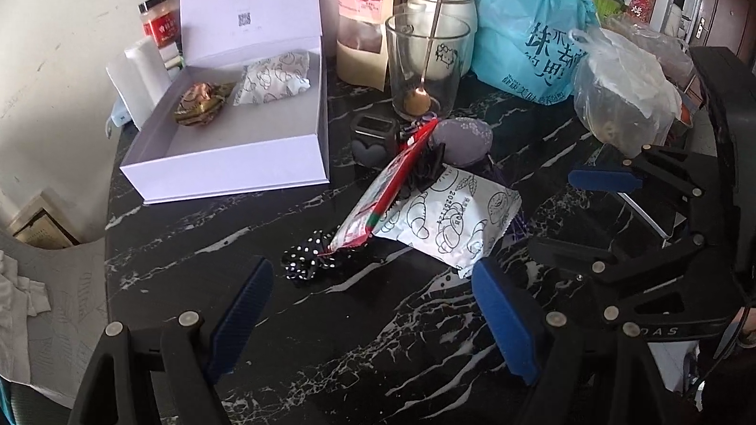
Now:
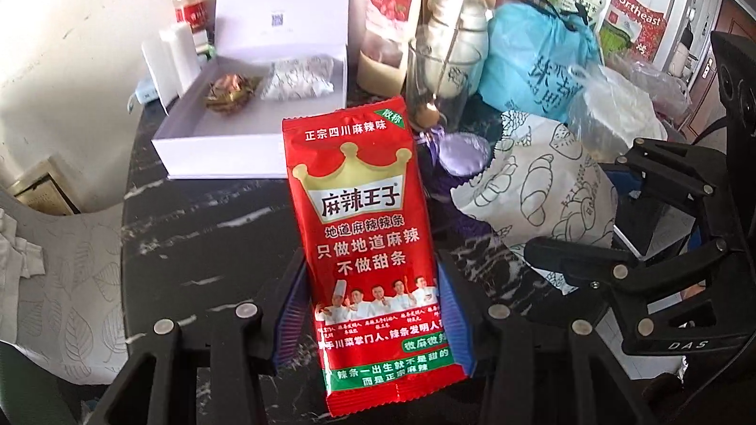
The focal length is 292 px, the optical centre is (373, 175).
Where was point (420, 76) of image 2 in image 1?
[404, 58]
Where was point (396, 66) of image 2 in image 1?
[377, 51]
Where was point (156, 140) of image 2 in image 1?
[125, 166]
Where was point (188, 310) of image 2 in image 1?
hidden
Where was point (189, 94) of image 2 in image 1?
[158, 111]
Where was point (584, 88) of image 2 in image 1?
[588, 54]
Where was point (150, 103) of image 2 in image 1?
[126, 125]
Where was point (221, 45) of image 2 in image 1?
[189, 54]
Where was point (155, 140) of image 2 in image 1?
[123, 166]
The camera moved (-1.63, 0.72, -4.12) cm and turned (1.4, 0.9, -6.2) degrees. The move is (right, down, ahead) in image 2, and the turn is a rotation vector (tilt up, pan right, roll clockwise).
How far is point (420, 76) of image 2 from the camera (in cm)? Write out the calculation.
Match in image 1: (404, 58)
Lens distortion: small
With the camera's turn undone = (404, 58) rotated by (-1.4, -0.9, 6.2) degrees = (411, 70)
Parallax in x = 411 − 420 = -9 px, too small to triangulate
Depth by eye ≈ 35.2 cm
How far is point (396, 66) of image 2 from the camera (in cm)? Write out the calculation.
Match in image 1: (377, 51)
Lens distortion: too large to triangulate
Depth by eye ≈ 38.5 cm
